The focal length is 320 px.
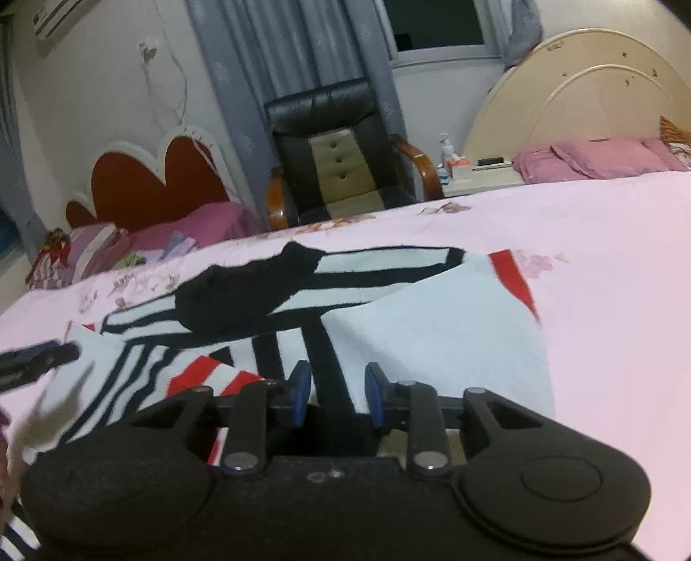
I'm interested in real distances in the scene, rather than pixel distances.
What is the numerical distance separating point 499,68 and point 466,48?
0.601 feet

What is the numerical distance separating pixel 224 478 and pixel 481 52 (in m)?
1.713

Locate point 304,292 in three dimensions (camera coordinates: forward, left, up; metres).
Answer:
(0.267, 0.029, 0.002)

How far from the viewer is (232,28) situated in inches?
38.04

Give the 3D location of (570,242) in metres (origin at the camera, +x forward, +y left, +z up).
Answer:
(0.228, -0.203, 0.046)

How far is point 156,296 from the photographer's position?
0.340 metres

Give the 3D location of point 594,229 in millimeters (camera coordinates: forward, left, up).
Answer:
(231, -243, 62)

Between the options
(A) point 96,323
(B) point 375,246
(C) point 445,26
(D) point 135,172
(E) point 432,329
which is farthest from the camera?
(D) point 135,172

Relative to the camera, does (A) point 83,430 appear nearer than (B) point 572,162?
Yes

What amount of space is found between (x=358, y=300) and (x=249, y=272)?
12.5 centimetres

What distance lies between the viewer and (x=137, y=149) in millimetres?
1392

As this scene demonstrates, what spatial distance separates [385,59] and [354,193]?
601 mm

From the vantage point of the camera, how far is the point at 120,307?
34.6cm

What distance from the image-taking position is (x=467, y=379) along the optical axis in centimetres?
15.7

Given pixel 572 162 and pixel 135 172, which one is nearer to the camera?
pixel 572 162

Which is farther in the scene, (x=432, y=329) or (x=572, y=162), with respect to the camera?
(x=572, y=162)

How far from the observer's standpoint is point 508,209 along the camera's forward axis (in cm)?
28.9

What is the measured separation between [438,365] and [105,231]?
179.9 cm

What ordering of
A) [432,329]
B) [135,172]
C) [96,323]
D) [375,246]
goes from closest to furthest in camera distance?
[432,329]
[375,246]
[96,323]
[135,172]

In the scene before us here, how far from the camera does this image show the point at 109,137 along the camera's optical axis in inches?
53.00

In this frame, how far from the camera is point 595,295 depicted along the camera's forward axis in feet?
0.582

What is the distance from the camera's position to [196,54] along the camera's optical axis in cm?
112.6

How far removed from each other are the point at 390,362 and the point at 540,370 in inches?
3.44
